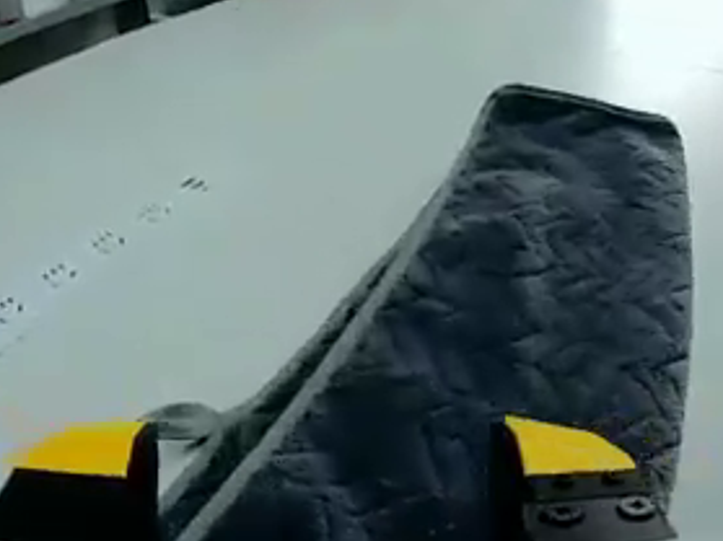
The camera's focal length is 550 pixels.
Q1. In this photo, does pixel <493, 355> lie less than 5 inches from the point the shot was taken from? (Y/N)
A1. N.

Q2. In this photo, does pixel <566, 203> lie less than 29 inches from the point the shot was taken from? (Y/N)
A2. Y.

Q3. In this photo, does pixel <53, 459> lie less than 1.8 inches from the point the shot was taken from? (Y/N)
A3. N.

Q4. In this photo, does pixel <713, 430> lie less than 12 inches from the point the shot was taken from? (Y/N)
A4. Y.

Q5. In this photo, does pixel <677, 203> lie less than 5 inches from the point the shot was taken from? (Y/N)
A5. N.

